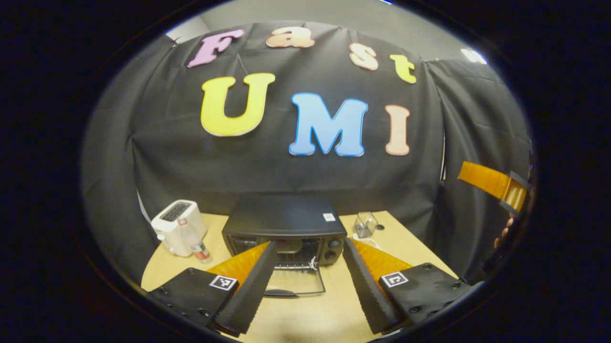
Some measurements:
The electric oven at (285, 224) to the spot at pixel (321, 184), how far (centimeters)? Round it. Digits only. 36
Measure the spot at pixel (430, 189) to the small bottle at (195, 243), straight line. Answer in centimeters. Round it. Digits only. 135
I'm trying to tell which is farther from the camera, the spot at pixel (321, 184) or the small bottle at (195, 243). spot at pixel (321, 184)
